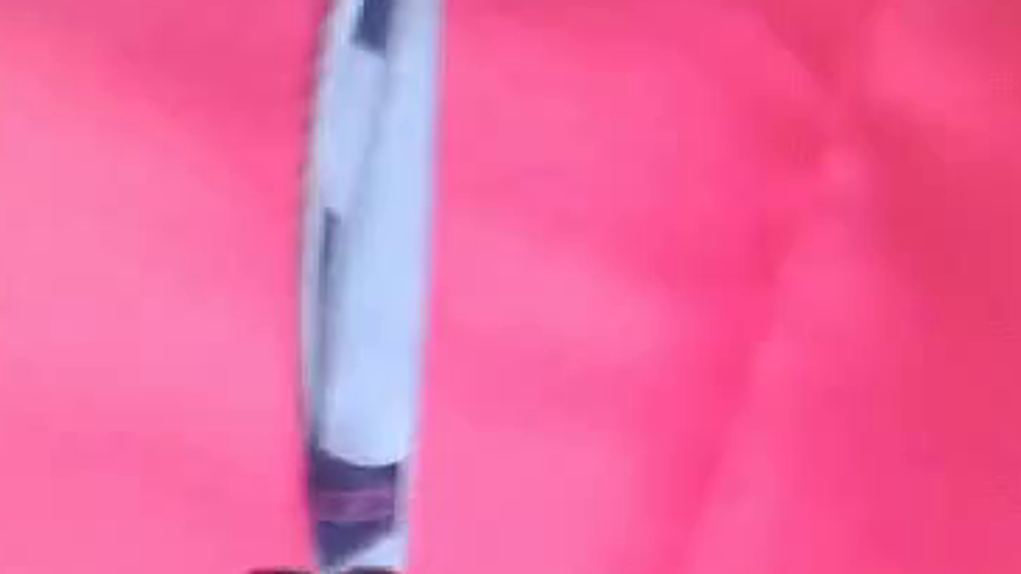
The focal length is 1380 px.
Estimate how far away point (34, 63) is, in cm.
16.9
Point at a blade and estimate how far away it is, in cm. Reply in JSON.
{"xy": [365, 256], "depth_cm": 18.0}
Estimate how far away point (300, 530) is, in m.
0.180
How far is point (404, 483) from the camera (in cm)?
18.3
